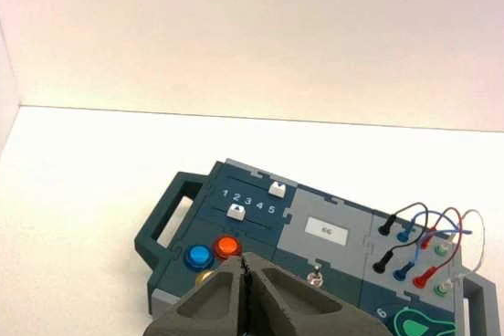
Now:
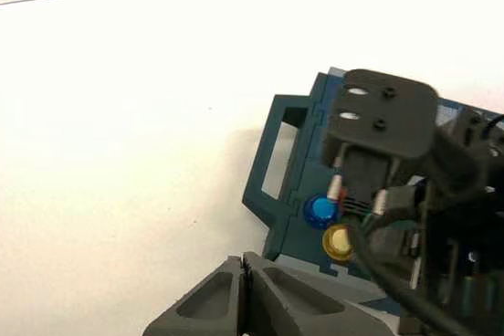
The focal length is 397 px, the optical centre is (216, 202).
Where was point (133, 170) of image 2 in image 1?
hidden
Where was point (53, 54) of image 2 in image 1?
[109, 143]
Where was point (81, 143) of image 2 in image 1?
[113, 212]
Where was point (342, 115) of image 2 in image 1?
moved
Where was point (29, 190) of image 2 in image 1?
[58, 239]
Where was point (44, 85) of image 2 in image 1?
[95, 163]
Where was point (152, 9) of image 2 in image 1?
[195, 128]
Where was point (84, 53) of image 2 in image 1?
[134, 147]
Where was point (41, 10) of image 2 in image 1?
[108, 113]
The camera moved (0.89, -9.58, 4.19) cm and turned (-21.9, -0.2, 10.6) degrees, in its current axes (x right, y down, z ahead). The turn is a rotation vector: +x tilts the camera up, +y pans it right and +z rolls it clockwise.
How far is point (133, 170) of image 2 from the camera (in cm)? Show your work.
Match in image 1: hidden, so can't triangulate
Depth by eye: about 47.1 cm
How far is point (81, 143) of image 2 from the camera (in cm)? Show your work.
Match in image 1: (113, 212)
Lens distortion: small
With the camera's turn undone = (113, 212) rotated by (21.9, 0.2, -10.6) degrees = (98, 76)
Parallax in y = 76 - 143 = -67 px
Pixels from centre = 76 - 202 = -126 px
Depth = (focal length * move down - pixels from centre * move ahead) / parallax = (397 * (-9.58) - (-126) * 4.19) / (-67) = (-3803.26 - (-527.94)) / (-67) = -3275.32 / (-67) = 48.9 cm
